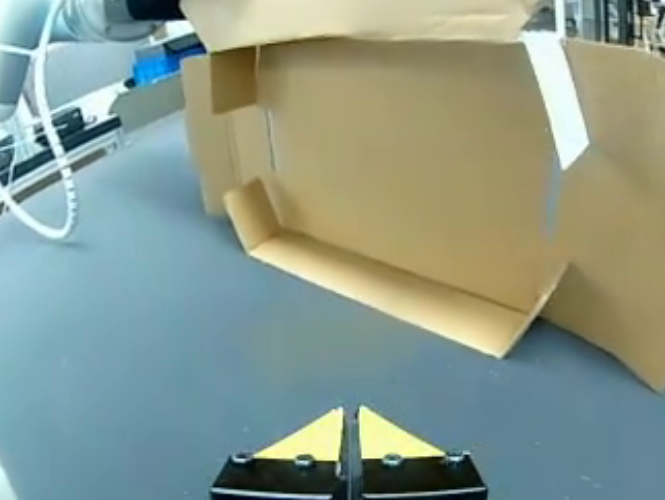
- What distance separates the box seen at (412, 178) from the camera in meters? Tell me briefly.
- 0.223 m or so.
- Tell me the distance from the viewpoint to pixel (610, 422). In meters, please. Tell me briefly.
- 0.139 m or so.
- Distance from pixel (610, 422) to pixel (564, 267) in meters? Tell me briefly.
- I get 0.073 m.
